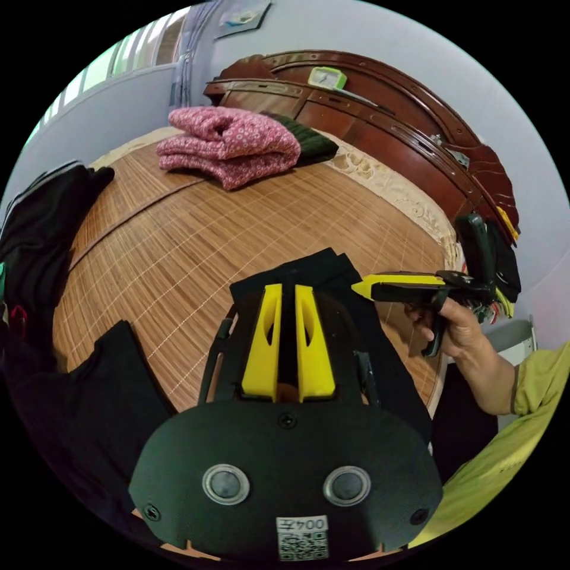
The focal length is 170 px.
the point at (176, 164) distance to camera (millimetres):
354
the point at (225, 156) depth (millimetres):
305
proximity winner the point at (207, 173) vs the point at (332, 149):
point at (207, 173)
the point at (392, 331) depth estimate (millimetres):
310
the point at (167, 231) camera distance (millimetres):
303
Distance (the point at (225, 156), the point at (176, 164)) (millimetres):
209
the point at (145, 247) depth (millimetres):
274
